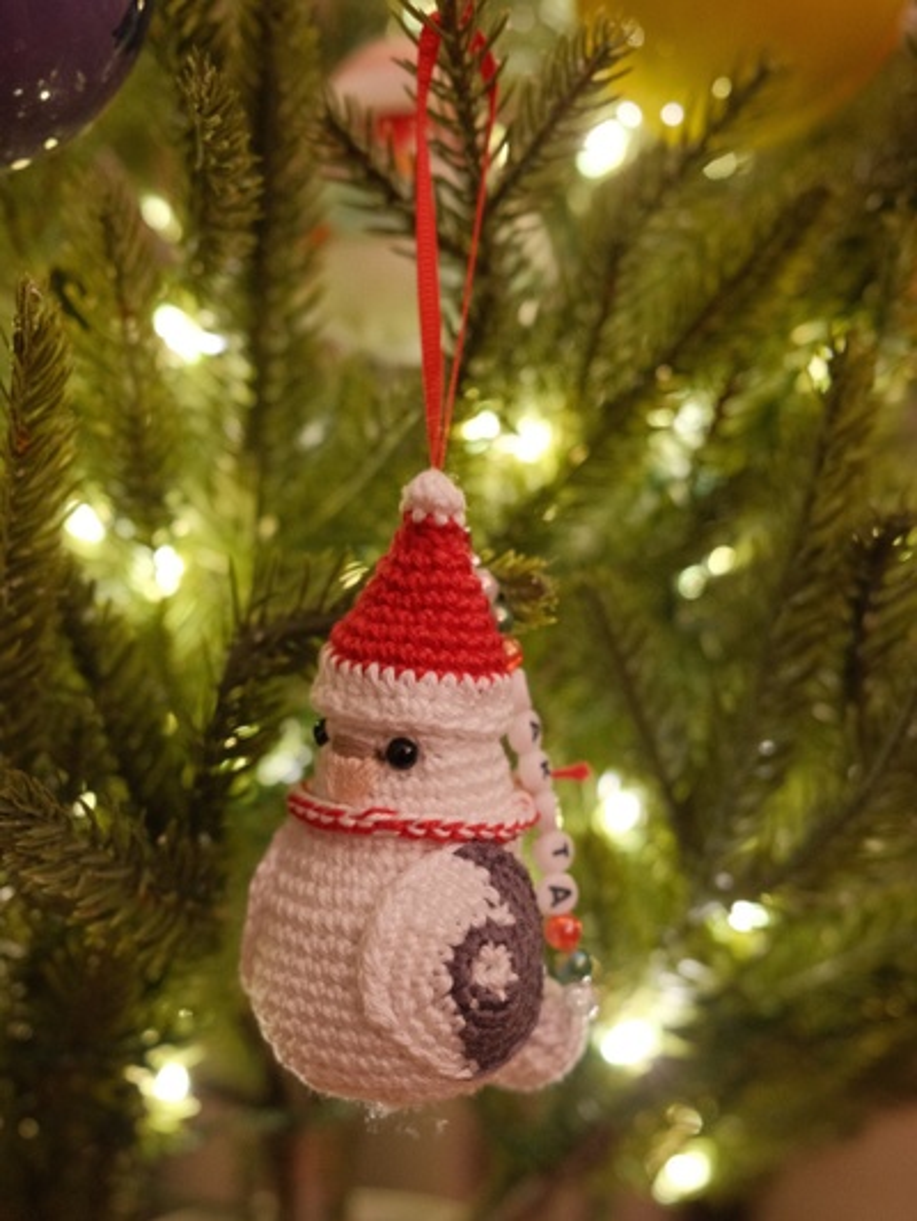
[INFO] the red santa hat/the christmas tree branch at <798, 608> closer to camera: The red santa hat
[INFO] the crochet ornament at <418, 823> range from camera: 29.3 centimetres
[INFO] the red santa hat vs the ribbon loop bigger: The ribbon loop
